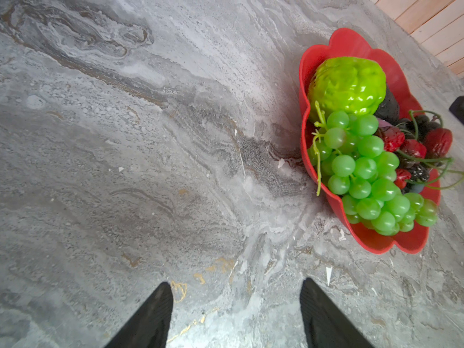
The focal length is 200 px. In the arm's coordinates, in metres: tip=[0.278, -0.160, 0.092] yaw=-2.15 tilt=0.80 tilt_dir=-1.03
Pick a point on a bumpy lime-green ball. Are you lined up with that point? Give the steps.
Bumpy lime-green ball: pixel (349, 83)
Where the gripper would land if lowered vertically: (194, 265)
Offset right in the image ≈ 0.125 m
Offset up in the image ≈ 0.155 m
Image right, in the arm's axes = (cos(yaw), sin(yaw)) = (cos(-2.15), sin(-2.15)) = (-0.547, -0.837)
Image up, in the arm's axes = (-sin(yaw), cos(yaw)) = (0.837, -0.547)
Move = offset right × image right + offset up × image up = 0.125 × (-0.547, -0.837) + 0.155 × (0.837, -0.547) = (0.061, -0.189) m
New position = tip + move = (0.278, -0.160) + (0.061, -0.189) = (0.339, -0.349) m
Distance to move = √(0.061² + (-0.189)²) = 0.199 m
Lined up (within 0.02 m)? 0.199 ≥ 0.02, so no
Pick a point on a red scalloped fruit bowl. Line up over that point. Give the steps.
Red scalloped fruit bowl: pixel (347, 42)
Where the gripper would land if lowered vertically: (194, 265)
Offset right in the image ≈ 0.164 m
Offset up in the image ≈ 0.235 m
Image right, in the arm's axes = (cos(yaw), sin(yaw)) = (cos(-2.15), sin(-2.15)) = (-0.547, -0.837)
Image up, in the arm's axes = (-sin(yaw), cos(yaw)) = (0.837, -0.547)
Move = offset right × image right + offset up × image up = 0.164 × (-0.547, -0.837) + 0.235 × (0.837, -0.547) = (0.107, -0.266) m
New position = tip + move = (0.278, -0.160) + (0.107, -0.266) = (0.385, -0.426) m
Distance to move = √(0.107² + (-0.266)²) = 0.287 m
Lined up already (within 0.02 m)? 0.287 ≥ 0.02, so no
